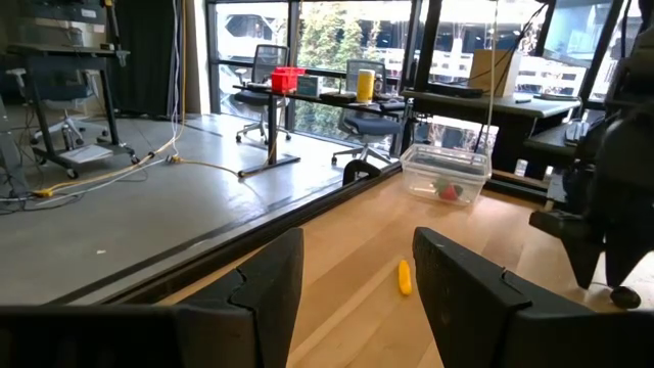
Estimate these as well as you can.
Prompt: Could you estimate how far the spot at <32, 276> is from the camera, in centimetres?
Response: 155 cm.

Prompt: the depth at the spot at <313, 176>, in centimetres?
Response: I'd say 311 cm.

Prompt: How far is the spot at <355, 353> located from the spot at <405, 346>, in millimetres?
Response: roughly 50 mm

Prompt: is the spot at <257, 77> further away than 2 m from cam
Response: yes

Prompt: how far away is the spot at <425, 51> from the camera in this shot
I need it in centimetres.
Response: Close to 112 cm.

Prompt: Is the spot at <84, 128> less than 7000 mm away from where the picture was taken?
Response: yes

